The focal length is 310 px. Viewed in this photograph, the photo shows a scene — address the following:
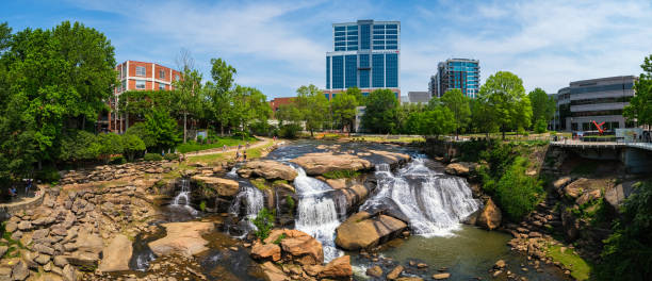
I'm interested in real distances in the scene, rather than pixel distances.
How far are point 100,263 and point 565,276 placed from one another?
27675mm

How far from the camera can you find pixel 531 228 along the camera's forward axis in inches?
1021

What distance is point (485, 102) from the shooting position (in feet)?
157

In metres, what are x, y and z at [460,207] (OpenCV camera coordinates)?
(12.89, 6.37, 29.80)

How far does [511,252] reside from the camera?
22031 mm

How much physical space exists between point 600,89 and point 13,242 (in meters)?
102

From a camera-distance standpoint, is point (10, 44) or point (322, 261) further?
point (10, 44)

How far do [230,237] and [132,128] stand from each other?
999 inches

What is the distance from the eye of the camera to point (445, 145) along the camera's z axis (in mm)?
49688

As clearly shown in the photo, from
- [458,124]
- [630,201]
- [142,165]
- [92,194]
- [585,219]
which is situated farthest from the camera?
[458,124]

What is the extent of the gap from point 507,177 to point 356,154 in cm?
1866

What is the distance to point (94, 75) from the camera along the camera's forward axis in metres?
32.0

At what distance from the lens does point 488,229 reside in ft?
86.8

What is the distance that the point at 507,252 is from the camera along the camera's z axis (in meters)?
22.0

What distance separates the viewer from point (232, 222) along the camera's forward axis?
991 inches

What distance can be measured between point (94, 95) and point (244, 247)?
26695 mm

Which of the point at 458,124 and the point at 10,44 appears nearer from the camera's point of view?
the point at 10,44

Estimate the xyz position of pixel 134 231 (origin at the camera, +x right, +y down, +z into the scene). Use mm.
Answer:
(-14311, 6817, 23312)

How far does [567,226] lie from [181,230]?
29355mm

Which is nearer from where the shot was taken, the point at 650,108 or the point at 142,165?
the point at 650,108

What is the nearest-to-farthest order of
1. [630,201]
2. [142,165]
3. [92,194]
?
[630,201] < [92,194] < [142,165]

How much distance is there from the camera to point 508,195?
28.4 meters

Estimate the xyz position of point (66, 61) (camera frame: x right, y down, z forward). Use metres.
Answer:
(-25.16, -7.70, 30.22)
